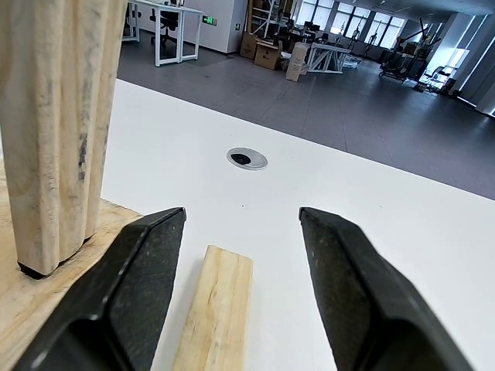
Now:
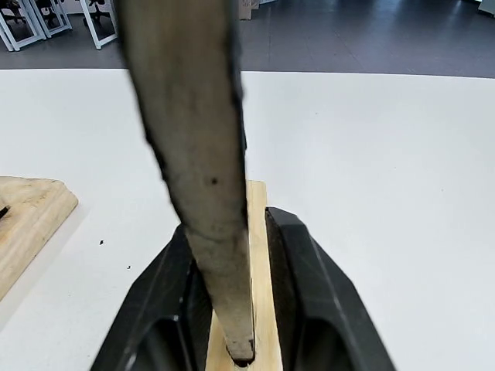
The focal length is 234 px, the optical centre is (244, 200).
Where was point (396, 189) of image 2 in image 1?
[468, 322]
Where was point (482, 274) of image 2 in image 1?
out of view
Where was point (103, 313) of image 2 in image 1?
out of view
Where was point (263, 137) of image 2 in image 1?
hidden
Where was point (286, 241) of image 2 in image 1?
on the gripper
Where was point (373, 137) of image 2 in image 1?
[439, 251]
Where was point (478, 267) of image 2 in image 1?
out of view
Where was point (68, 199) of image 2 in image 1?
hidden
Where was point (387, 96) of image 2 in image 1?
[448, 209]
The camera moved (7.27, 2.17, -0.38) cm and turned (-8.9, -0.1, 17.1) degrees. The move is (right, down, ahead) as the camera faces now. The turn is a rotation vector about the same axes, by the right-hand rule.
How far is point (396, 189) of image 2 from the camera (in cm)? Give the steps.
Same point in image 1: (468, 322)
Lens distortion: small
Without the rotation = (468, 322) rotated by (8.9, 0.1, -17.1) degrees = (479, 213)
Parallax in x = 479 - 396 = 83 px
Pixels from centre = 479 - 244 = 235 px
Depth = (focal length * move right - pixels from centre * move ahead) / parallax = (234 * 7.27 - 235 * (-0.38)) / 83 = (1701.18 - (-89.3)) / 83 = 1790.48 / 83 = 21.6 cm
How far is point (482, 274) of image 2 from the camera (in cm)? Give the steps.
Same point in image 1: out of view, so can't triangulate
Depth by eye ~ 15.4 cm
